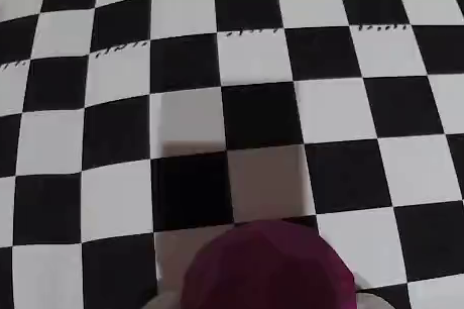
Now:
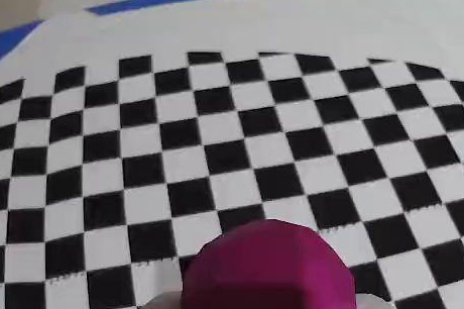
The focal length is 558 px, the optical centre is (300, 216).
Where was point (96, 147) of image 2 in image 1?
out of view
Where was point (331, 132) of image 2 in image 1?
out of view
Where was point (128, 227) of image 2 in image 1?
out of view
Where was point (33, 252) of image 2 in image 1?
[76, 21]
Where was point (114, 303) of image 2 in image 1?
[186, 81]
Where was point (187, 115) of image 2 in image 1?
out of view
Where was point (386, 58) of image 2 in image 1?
out of view
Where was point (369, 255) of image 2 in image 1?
out of view
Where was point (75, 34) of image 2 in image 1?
out of view
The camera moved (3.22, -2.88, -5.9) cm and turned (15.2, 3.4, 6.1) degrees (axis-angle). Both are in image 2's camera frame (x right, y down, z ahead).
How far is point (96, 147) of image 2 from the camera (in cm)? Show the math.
Same point in image 1: out of view, so can't triangulate
Estimated depth ≈ 26.0 cm
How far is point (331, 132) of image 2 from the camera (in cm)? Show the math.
Same point in image 1: out of view, so can't triangulate
Estimated depth ≈ 27.4 cm
